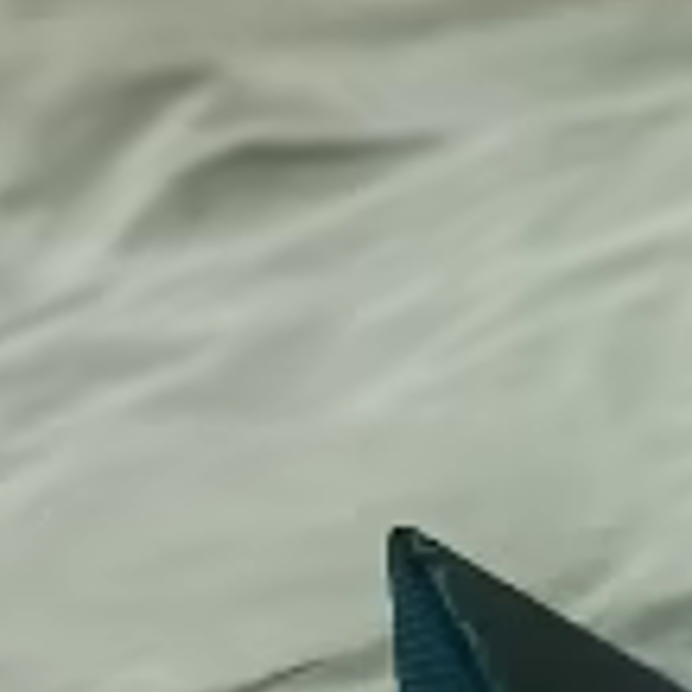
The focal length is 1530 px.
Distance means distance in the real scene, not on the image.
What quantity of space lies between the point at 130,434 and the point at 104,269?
0.139ft

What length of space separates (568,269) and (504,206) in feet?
0.09

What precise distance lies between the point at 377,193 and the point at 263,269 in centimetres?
2.3

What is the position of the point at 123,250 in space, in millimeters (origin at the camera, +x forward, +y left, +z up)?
(244, 36, 15)

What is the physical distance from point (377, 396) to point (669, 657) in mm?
171

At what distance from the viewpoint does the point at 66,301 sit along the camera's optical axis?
0.25m

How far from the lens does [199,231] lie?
0.812 feet

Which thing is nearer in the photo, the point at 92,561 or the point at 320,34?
the point at 320,34

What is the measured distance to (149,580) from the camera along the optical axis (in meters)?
0.31

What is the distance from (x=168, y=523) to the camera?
299 mm

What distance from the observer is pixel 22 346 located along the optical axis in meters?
0.25

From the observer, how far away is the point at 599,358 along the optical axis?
0.32 m

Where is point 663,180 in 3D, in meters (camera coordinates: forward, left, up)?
(0.285, -0.058, 0.030)

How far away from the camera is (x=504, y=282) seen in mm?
288

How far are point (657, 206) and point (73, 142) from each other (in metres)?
0.12

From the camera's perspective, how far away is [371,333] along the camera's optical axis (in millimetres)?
283

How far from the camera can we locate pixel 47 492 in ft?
0.91

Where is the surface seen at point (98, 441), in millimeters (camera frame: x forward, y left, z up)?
(274, 45, -17)

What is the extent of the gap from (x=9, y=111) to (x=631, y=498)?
0.647 ft
